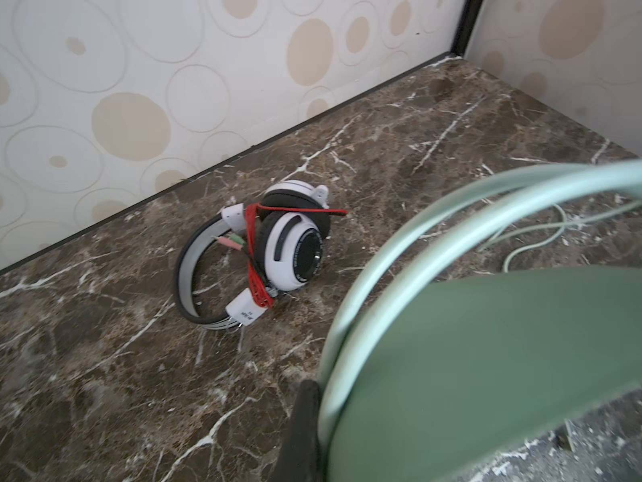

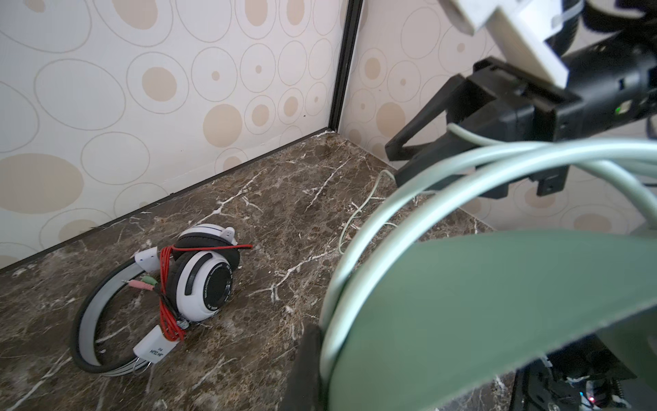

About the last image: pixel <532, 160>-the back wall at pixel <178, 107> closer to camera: pixel <532, 160>
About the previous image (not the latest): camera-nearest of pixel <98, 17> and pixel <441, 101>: pixel <98, 17>
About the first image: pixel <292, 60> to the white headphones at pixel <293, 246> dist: 369 millimeters
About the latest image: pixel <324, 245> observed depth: 501 millimeters
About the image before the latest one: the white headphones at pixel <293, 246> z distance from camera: 317 millimeters
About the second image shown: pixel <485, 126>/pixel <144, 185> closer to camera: pixel <485, 126>
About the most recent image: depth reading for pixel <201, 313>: 329 millimeters
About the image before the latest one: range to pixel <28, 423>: 323 millimeters
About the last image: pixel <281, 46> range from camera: 578 millimeters
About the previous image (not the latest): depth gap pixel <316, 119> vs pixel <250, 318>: 249 millimeters
